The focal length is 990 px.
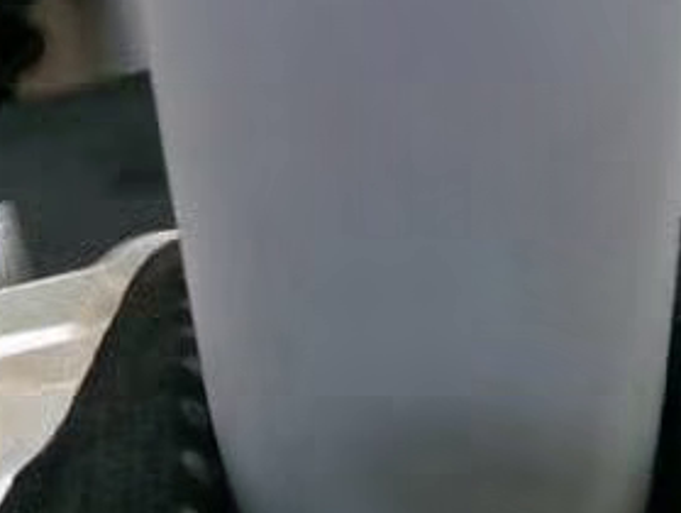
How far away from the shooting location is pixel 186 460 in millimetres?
62

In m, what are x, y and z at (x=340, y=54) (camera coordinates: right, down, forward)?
(0.000, -0.010, 0.051)

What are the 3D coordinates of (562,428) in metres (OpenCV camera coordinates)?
(0.013, 0.010, 0.058)

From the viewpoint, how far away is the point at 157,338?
70 mm

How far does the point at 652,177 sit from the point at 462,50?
13mm

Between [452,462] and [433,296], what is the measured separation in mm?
10

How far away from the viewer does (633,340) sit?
0.191 feet

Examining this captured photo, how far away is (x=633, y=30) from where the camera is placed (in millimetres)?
52

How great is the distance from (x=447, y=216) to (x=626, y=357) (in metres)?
0.015

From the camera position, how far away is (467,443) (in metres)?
0.057

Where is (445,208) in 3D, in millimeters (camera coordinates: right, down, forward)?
(6, -3, 52)

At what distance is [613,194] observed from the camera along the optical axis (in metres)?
0.054

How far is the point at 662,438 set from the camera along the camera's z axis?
0.223 ft

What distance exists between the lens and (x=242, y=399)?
0.198 ft

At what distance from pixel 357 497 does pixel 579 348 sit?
0.016 m

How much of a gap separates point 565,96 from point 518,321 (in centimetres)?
1.2

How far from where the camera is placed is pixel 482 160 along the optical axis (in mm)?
52
